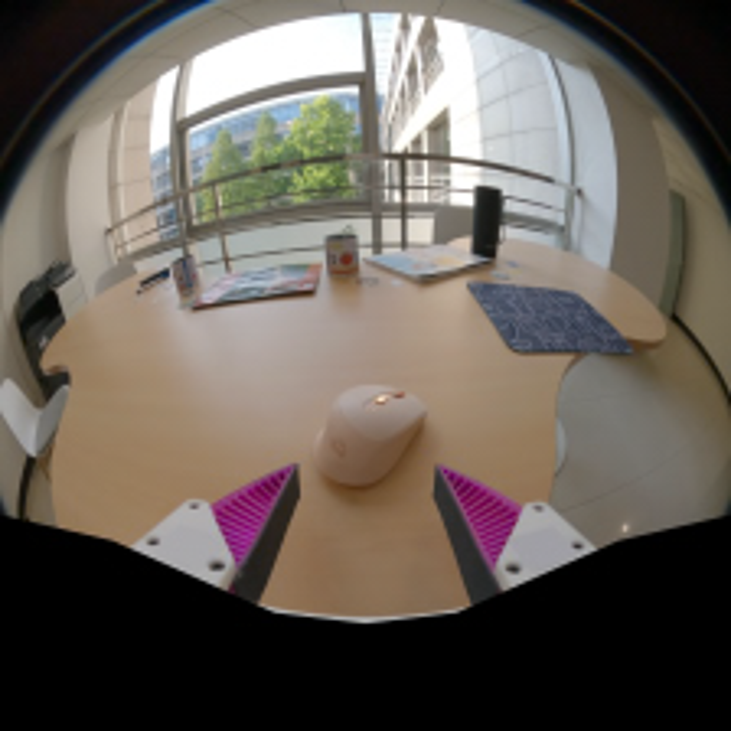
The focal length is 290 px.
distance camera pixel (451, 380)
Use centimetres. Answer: 31.0
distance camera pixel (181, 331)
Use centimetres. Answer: 44.8
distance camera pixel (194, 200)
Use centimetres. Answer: 168.8
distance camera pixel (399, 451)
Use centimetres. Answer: 21.9
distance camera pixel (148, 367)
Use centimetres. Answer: 36.1
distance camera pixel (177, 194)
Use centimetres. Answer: 154.1
